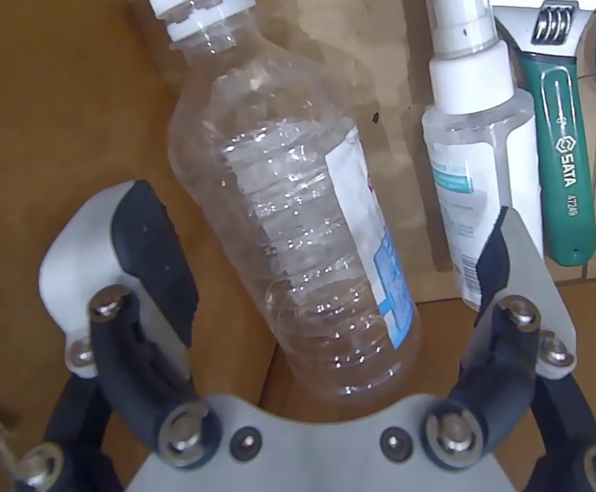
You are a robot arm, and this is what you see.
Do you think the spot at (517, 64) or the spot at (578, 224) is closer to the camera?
spot at (517, 64)
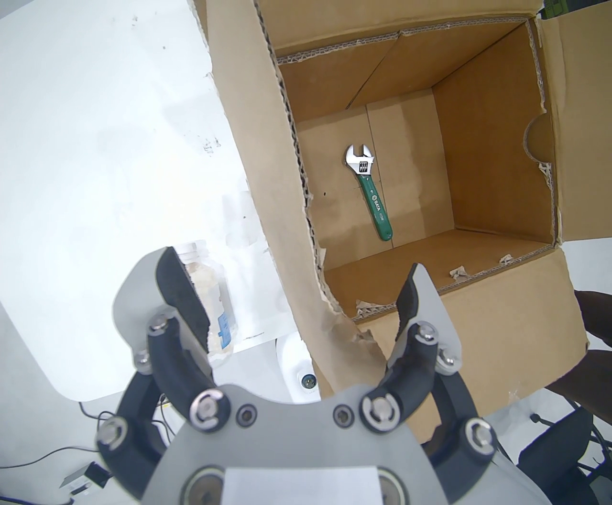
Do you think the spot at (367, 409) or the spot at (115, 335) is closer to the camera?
spot at (367, 409)
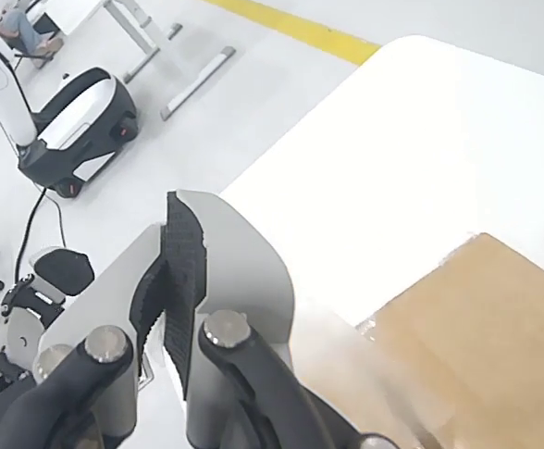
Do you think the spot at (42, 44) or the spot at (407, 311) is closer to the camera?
spot at (407, 311)
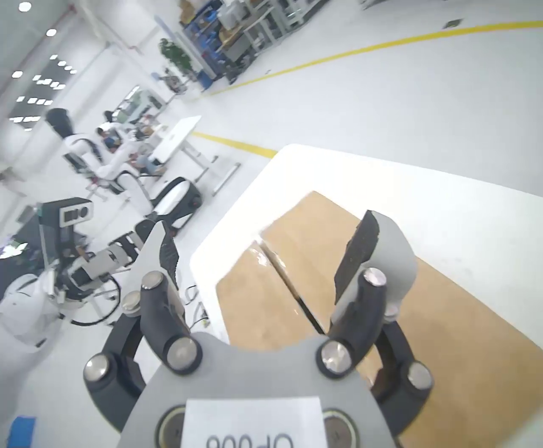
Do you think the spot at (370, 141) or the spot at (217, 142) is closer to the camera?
spot at (370, 141)
